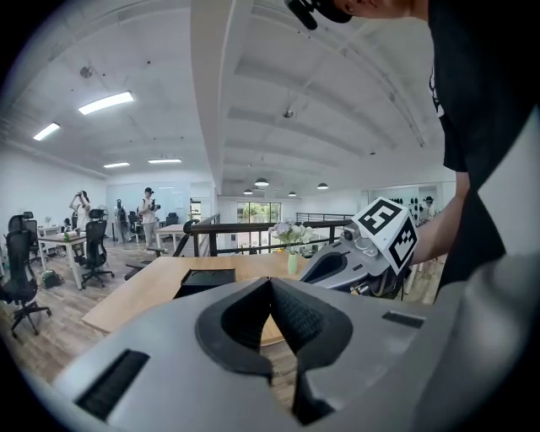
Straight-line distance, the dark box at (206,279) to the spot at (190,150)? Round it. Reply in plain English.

Estimated: 5.6 m.

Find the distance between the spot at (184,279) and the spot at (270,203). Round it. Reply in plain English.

Roughly 6.8 m in a straight line.

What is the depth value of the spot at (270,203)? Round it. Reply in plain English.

It's 7.2 m away.

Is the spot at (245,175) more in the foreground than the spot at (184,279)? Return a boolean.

False

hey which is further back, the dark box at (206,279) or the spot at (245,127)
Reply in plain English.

That's the spot at (245,127).

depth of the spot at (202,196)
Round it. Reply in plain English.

Close to 5.1 m.

